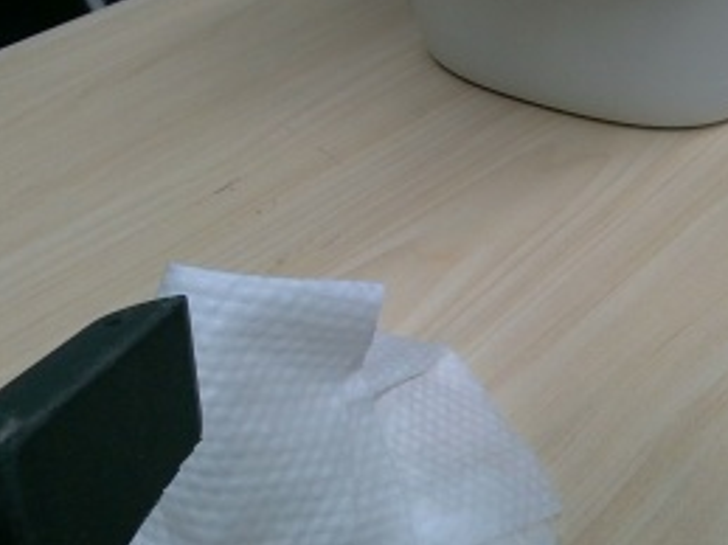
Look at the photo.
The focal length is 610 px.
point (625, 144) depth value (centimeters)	24
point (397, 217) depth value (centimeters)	24
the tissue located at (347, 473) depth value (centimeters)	14
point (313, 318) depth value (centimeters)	13
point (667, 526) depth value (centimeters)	14
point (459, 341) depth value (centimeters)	19
